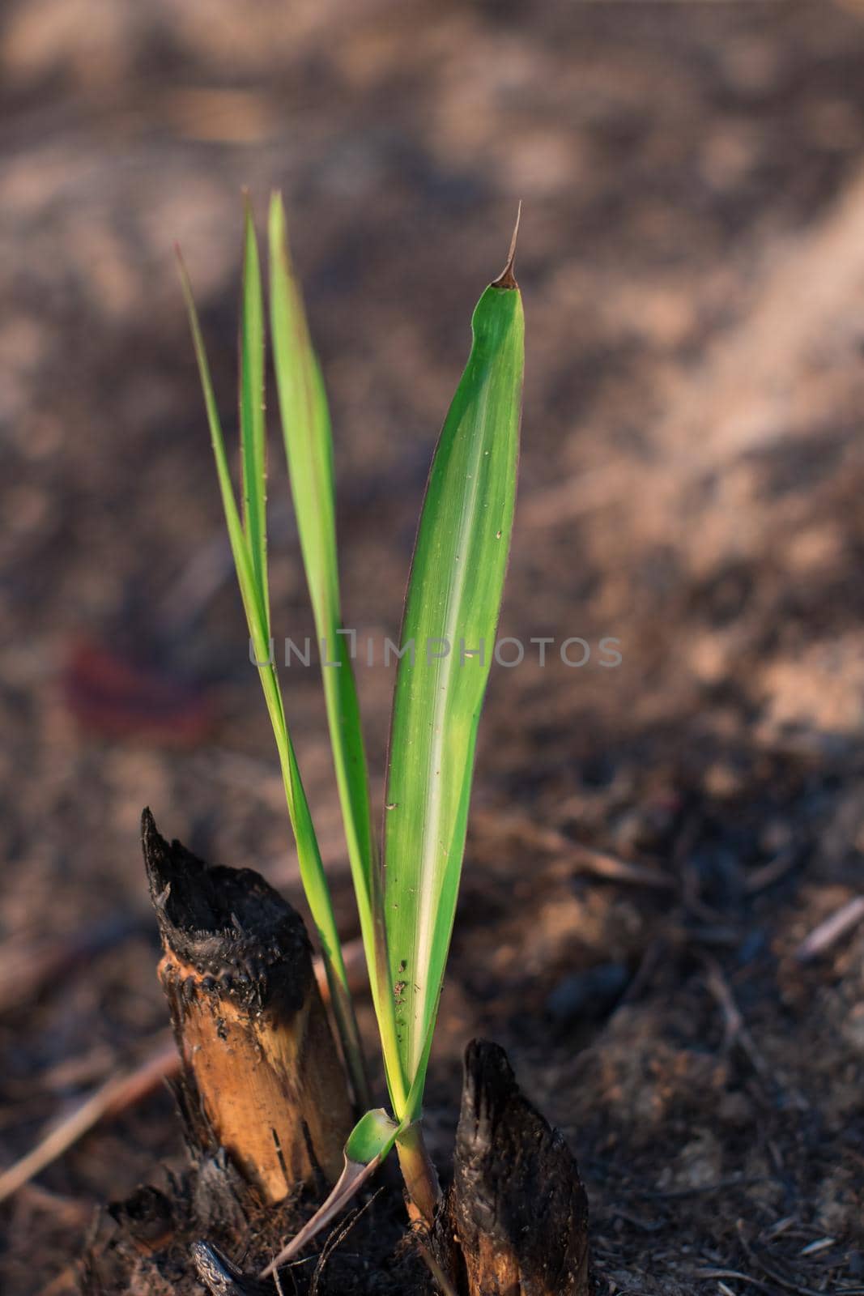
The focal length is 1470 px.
Measured from the camera, the young sugarcane plant at (423, 677) is 36.0 centimeters away.
Taking its longest dimension, the young sugarcane plant at (423, 677) measures about 25.3 centimeters.
A ruler laid along the blade of grass at (326, 615) would read about 21.7 centimeters.
